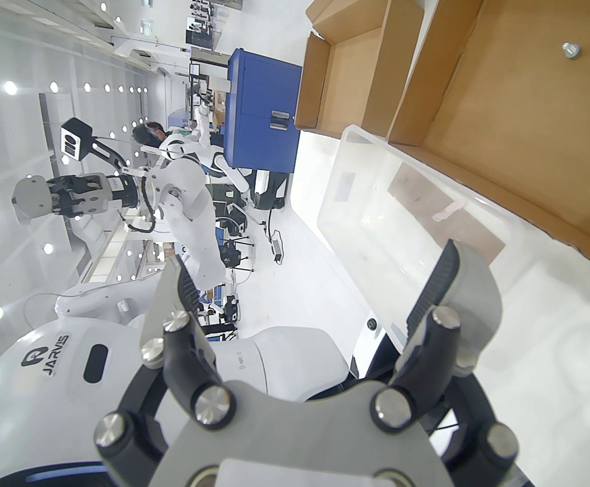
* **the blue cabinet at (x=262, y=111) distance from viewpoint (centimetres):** 137
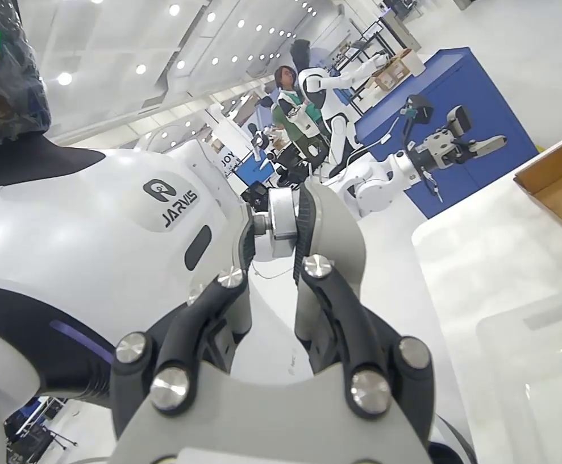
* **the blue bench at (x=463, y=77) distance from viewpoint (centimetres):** 124
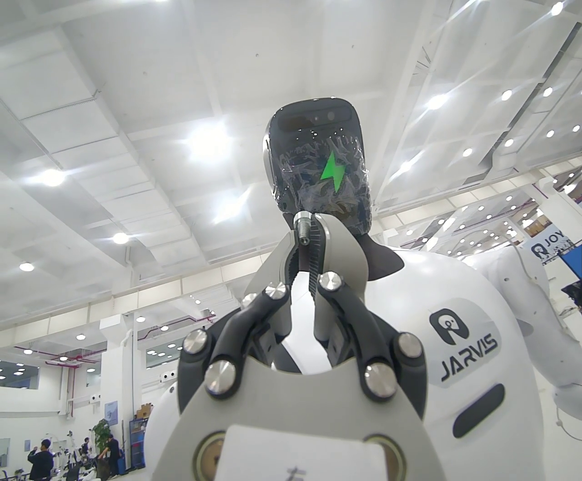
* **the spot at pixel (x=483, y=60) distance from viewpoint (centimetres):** 304
